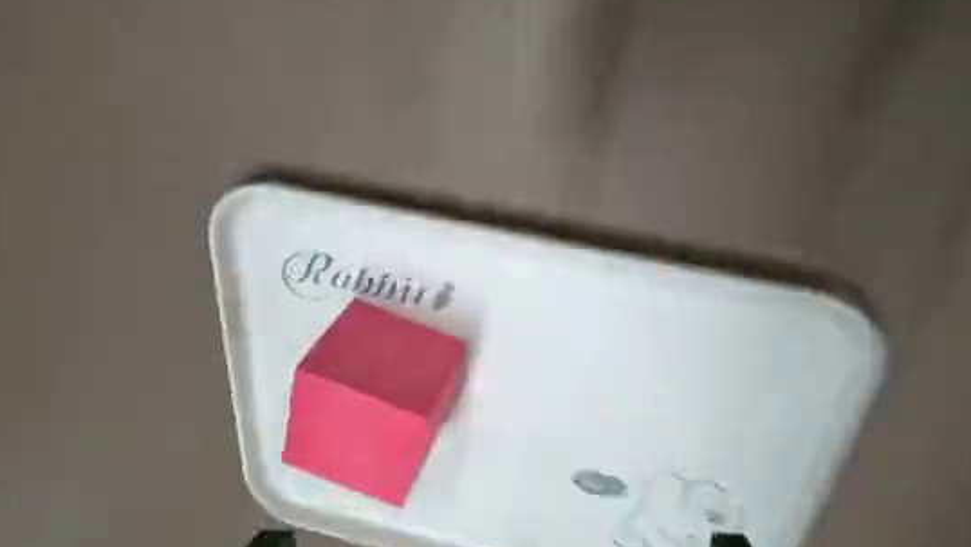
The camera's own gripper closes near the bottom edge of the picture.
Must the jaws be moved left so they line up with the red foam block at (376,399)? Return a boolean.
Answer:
true
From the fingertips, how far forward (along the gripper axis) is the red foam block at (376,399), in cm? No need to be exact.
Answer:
Around 13cm to go.
